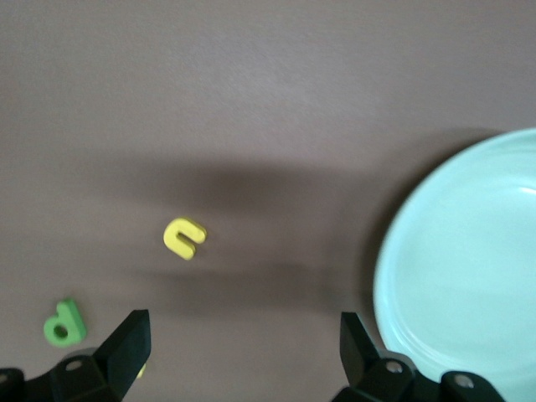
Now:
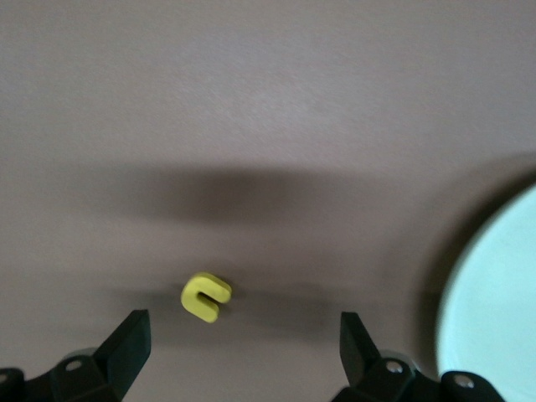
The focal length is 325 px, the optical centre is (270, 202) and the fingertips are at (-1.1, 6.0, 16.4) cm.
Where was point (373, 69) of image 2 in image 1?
[334, 49]
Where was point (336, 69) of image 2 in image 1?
[302, 47]
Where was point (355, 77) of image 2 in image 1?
[319, 55]
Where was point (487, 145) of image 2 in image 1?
[431, 119]
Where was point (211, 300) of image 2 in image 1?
[188, 240]
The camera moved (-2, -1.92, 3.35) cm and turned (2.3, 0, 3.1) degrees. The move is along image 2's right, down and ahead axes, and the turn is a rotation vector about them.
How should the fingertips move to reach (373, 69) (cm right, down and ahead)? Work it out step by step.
In image 1: (334, 49)
Lens distortion: small
Without the rotation = (334, 49) rotated by (-2.3, 0, -3.1) degrees = (325, 61)
Shift in x = 325 - 373 = -48 px
Pixels from centre = 325 - 270 = 55 px
Depth = (focal length × move right - pixels from centre × move ahead) / shift = (325 × (-2) - 55 × 3.35) / (-48) = (-650 - 184.25) / (-48) = -834.25 / (-48) = 17.4 cm
Right of the camera = (x - centre x) × depth / focal length = (373 - 270) × 17.4 / 325 = 5.5 cm
Down from the camera = (y - centre y) × depth / focal length = (69 - 202) × 17.4 / 325 = -7.1 cm
From the fingertips = (right, down, depth) - fingertips = (5.5, -7.1, 17.4) - (-1.1, 6.0, 16.4) = (6.6, -13.1, 1.0) cm
Would the fingertips close on that exact spot? no
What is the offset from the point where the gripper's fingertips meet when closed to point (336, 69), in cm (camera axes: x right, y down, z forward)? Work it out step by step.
In image 1: (302, 47)
Lens distortion: small
Without the rotation = (302, 47) rotated by (-2.3, 0, -3.1) degrees = (293, 61)
Shift in x = 293 - 336 = -43 px
Pixels from centre = 293 - 270 = 23 px
Depth = (focal length × move right - pixels from centre × move ahead) / shift = (325 × (-2) - 23 × 3.35) / (-43) = (-650 - 77.05) / (-43) = -727.05 / (-43) = 16.9 cm
Right of the camera = (x - centre x) × depth / focal length = (336 - 270) × 16.9 / 325 = 3.4 cm
Down from the camera = (y - centre y) × depth / focal length = (69 - 202) × 16.9 / 325 = -6.9 cm
From the fingertips = (right, down, depth) - fingertips = (3.4, -6.9, 16.9) - (-1.1, 6.0, 16.4) = (4.5, -12.9, 0.5) cm
Would the fingertips close on that exact spot? no
